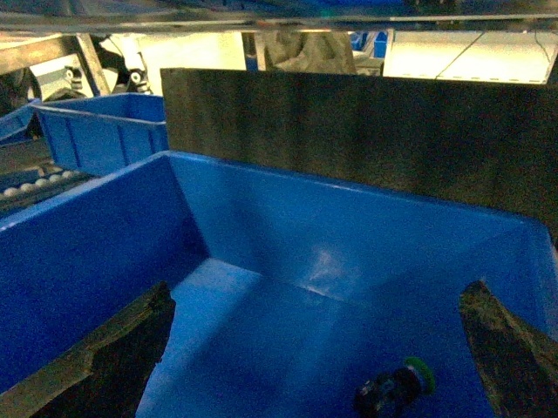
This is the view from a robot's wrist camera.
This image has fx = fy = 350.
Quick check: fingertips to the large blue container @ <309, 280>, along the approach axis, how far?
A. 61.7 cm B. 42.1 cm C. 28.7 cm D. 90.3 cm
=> C.
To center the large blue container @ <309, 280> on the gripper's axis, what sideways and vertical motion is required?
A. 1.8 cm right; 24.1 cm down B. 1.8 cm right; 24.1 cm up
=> A.
